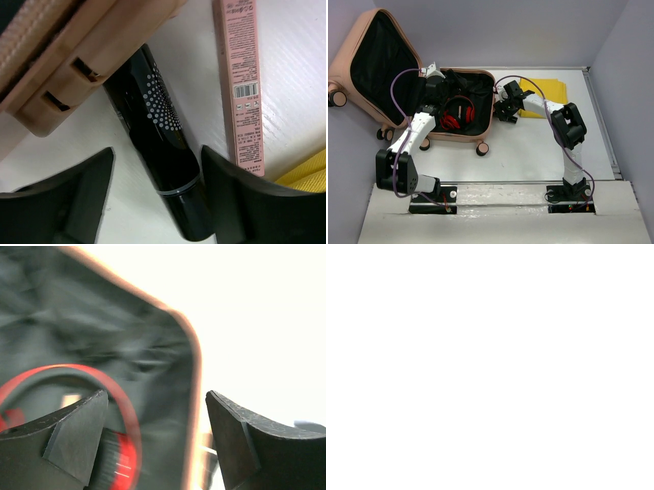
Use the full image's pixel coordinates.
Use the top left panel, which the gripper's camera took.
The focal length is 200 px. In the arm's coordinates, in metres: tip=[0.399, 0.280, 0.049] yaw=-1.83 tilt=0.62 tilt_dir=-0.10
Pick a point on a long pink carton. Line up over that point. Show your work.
Long pink carton: at (244, 86)
Where the gripper would land: (156, 149)
Offset right in the picture ≈ 0.059 m
Offset up in the picture ≈ 0.046 m
Picture right, in the arm's axes = (cos(yaw), sin(yaw)) = (cos(-1.83), sin(-1.83)) = (-0.256, -0.967)
Picture up, in the arm's axes = (-sin(yaw), cos(yaw)) = (0.967, -0.256)
Move = offset right × picture right + offset up × picture up = 0.059 × (-0.256, -0.967) + 0.046 × (0.967, -0.256) = (0.029, -0.069) m
Target = tip + move = (0.399, 0.280) + (0.029, -0.069) = (0.428, 0.211) m
Distance to move = √(0.029² + (-0.069)²) = 0.075 m
Lined up already (within 0.02 m)? 0.075 ≥ 0.02, so no
